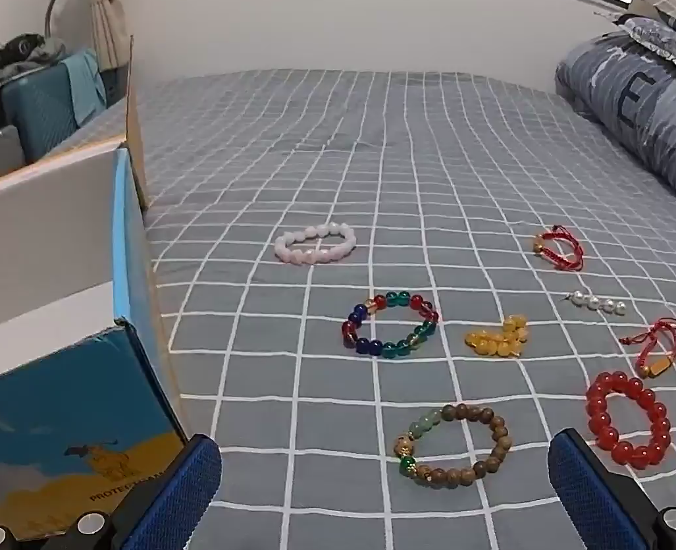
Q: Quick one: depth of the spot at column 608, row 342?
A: roughly 26.4 cm
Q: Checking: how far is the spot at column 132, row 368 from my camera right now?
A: roughly 13.4 cm
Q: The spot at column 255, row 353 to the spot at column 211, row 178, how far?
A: roughly 38.4 cm
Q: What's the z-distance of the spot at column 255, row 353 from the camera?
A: roughly 26.5 cm
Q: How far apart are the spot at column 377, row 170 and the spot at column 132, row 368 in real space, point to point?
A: roughly 49.9 cm
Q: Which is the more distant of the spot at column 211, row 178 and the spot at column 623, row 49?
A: the spot at column 623, row 49
